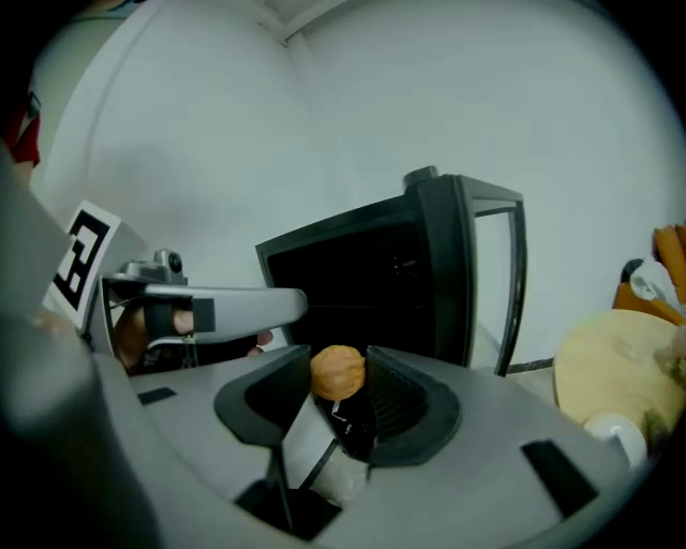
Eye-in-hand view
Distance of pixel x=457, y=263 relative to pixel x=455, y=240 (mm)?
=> Around 23 mm
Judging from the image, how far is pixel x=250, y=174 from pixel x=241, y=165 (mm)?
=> Around 41 mm
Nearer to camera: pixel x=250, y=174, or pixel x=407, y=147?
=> Pixel x=250, y=174
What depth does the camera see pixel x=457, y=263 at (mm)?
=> Around 141 mm
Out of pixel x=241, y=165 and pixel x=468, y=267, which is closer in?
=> Pixel x=468, y=267
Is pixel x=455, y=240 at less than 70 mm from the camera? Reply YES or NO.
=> NO
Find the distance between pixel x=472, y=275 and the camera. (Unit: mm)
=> Around 134 mm
